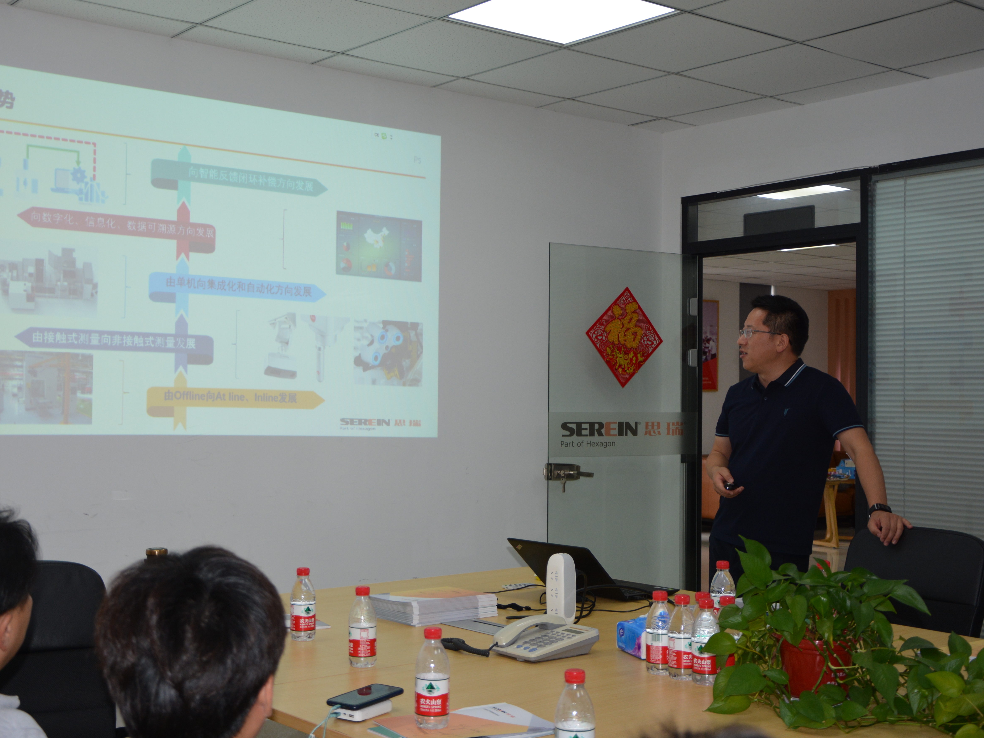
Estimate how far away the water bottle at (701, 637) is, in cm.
273.7
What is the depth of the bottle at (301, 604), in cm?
321.7
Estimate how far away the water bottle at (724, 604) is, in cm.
277.7
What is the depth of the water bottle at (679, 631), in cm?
284.2
